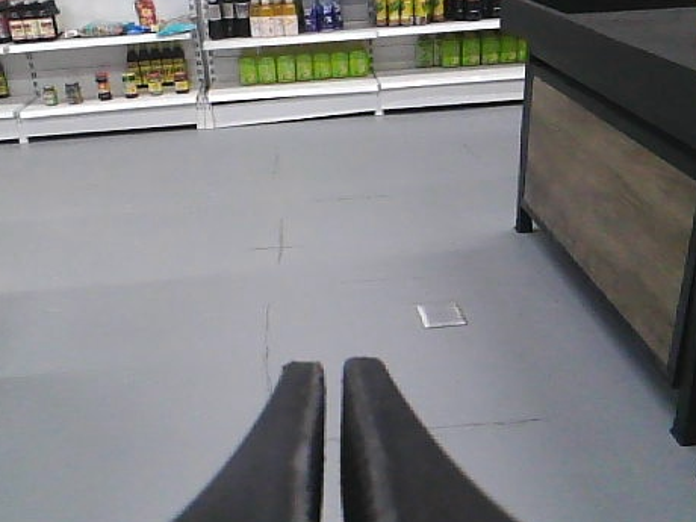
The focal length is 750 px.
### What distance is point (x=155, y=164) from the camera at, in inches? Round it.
Approx. 132 inches.

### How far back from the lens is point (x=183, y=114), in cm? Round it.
Approx. 382 centimeters.

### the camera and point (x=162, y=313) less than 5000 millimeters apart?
Yes.

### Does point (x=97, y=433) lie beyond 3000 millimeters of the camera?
No.

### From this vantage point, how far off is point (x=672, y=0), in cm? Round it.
Approx. 223 centimeters.

